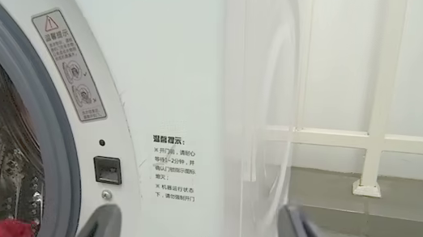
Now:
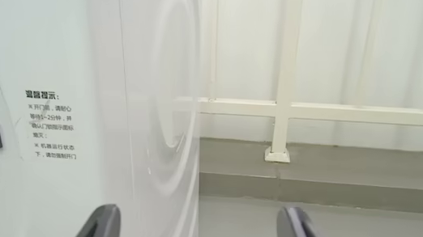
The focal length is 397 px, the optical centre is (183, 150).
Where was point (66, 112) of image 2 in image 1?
[190, 157]
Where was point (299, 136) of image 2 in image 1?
[392, 169]
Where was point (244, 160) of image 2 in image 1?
[329, 192]
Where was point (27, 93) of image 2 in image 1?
[155, 137]
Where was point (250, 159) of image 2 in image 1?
[336, 192]
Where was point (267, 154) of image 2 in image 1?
[356, 187]
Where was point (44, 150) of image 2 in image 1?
[164, 190]
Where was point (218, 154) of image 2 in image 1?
[301, 185]
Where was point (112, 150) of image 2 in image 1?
[229, 195]
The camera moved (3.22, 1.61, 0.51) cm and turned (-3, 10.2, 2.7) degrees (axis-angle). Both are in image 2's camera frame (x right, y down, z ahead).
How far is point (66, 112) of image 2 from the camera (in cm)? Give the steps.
In image 1: (190, 157)
Lens distortion: small
With the camera's turn undone = (190, 157) rotated by (3, -10.2, -2.7) degrees = (119, 137)
Shift in x = 119 - 66 = 53 px
Pixels from centre = 119 - 183 = -64 px
Depth = (focal length * move right - pixels from centre * move ahead) / shift = (397 * 3.22 - (-64) * 0.51) / 53 = (1278.34 - (-32.64)) / 53 = 1310.98 / 53 = 24.7 cm
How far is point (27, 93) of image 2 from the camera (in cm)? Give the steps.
In image 1: (155, 137)
Lens distortion: small
With the camera's turn undone = (155, 137) rotated by (3, -10.2, -2.7) degrees = (81, 118)
Shift in x = 81 - 27 = 54 px
Pixels from centre = 81 - 183 = -102 px
Depth = (focal length * move right - pixels from centre * move ahead) / shift = (397 * 3.22 - (-102) * 0.51) / 54 = (1278.34 - (-52.02)) / 54 = 1330.36 / 54 = 24.6 cm
